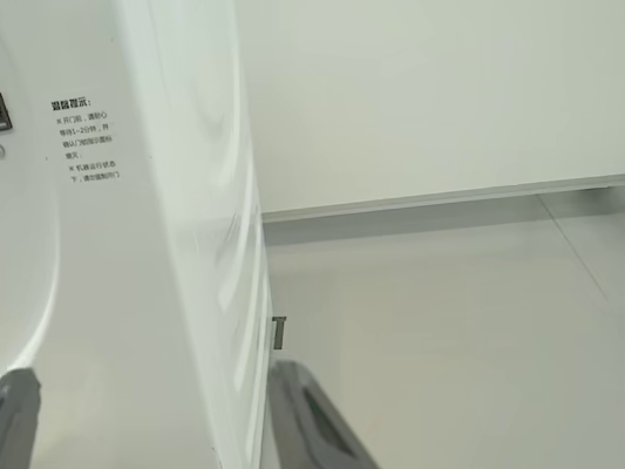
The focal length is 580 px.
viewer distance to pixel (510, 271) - 875 millimetres
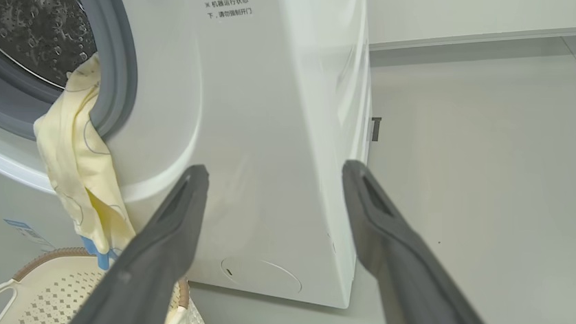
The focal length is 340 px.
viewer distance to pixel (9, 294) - 443 millimetres
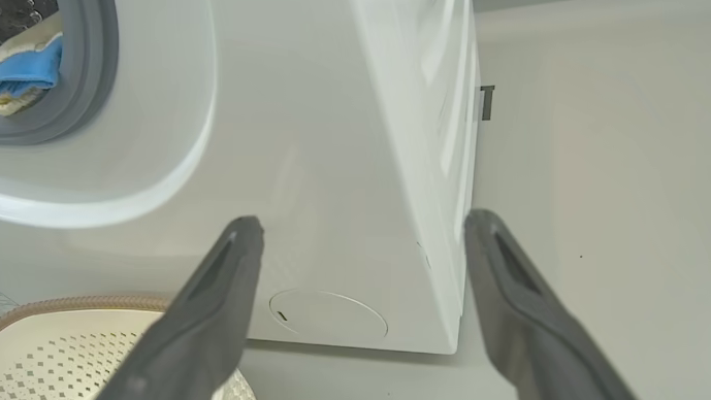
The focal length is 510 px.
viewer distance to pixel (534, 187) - 555 millimetres
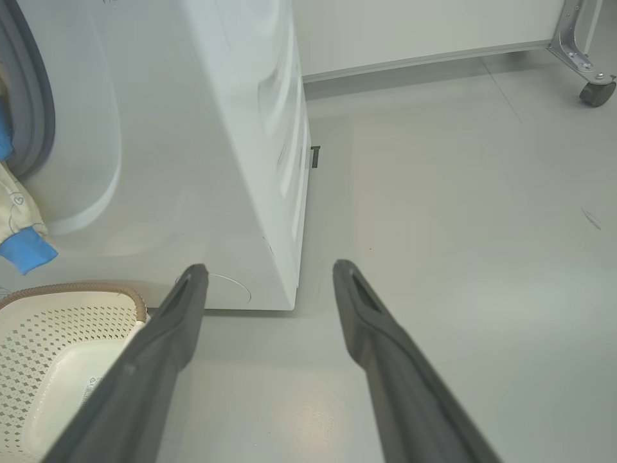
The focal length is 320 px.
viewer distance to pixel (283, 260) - 367 millimetres
